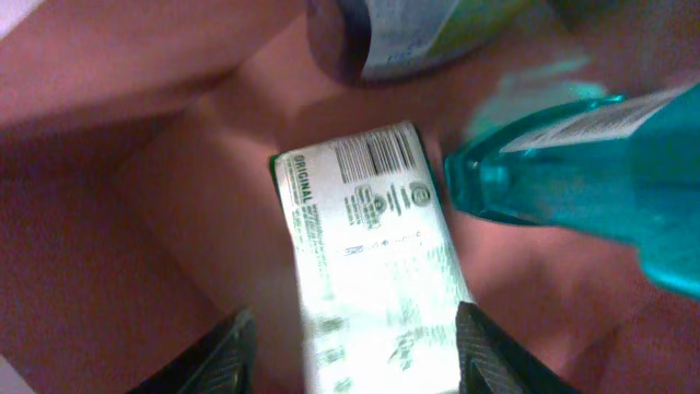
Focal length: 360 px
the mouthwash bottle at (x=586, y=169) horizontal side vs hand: Right.
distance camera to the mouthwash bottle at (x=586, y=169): 0.065 m.
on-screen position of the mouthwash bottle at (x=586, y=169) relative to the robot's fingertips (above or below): Above.
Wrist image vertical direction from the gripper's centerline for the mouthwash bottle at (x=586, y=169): Up.
